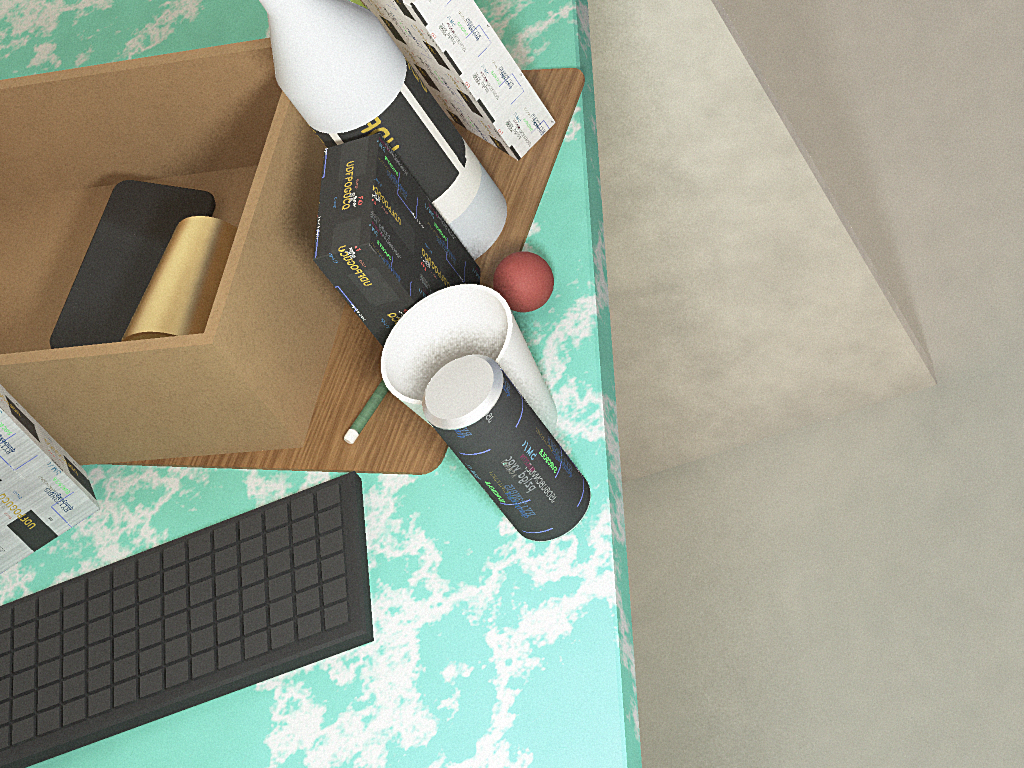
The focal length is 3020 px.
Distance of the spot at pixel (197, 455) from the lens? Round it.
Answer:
7 feet
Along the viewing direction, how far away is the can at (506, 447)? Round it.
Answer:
6 feet
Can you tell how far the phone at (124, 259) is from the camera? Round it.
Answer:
7 feet
